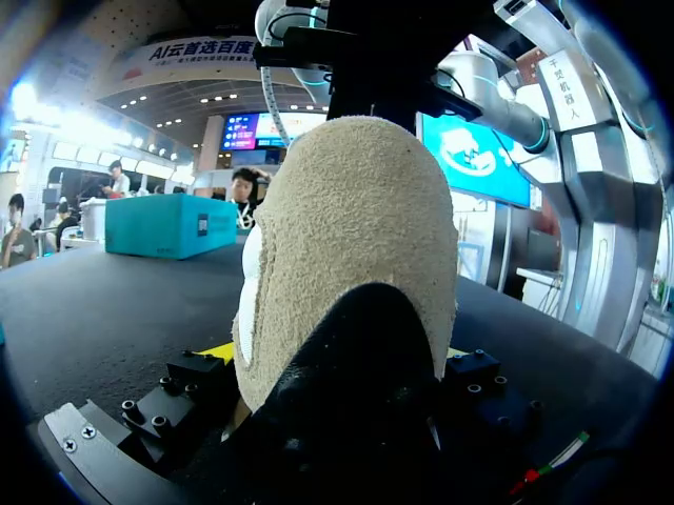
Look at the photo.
In the real scene, the spot at pixel column 212, row 130 and the spot at pixel column 301, row 117 are separated by 2.94 metres, point to point.
The direct distance between the spot at pixel column 495, row 367 and the spot at pixel column 242, row 275 works out to 0.35 metres.
Depth comparison of the spot at pixel column 301, row 117 and the spot at pixel column 515, row 325: the farther is the spot at pixel column 301, row 117.
The spot at pixel column 223, row 316 is at a depth of 0.19 metres.
Of the spot at pixel column 495, row 367 and the spot at pixel column 242, row 275, the more distant from the viewpoint is the spot at pixel column 242, row 275.
Between the spot at pixel column 223, row 316 and the spot at pixel column 167, row 268, the distance is 0.23 metres.
Checking the spot at pixel column 212, row 130 against the spot at pixel column 167, row 268, the one with less depth is the spot at pixel column 167, row 268.
